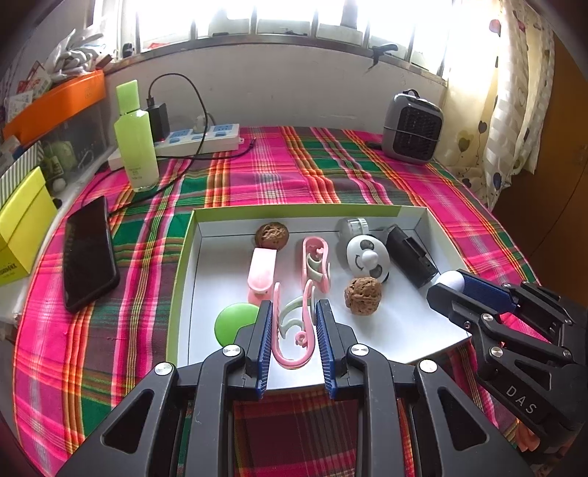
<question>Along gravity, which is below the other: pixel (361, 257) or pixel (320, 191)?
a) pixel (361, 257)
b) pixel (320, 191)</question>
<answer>b</answer>
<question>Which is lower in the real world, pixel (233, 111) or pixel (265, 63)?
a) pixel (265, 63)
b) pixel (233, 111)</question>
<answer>b</answer>
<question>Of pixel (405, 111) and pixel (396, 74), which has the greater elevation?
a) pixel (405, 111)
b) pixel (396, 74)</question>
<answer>b</answer>
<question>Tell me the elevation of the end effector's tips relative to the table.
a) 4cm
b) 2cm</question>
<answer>a</answer>
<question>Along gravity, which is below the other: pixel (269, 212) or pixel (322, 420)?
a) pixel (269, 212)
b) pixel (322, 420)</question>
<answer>b</answer>
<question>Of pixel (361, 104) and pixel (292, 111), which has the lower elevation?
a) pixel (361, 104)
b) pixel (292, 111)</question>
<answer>b</answer>
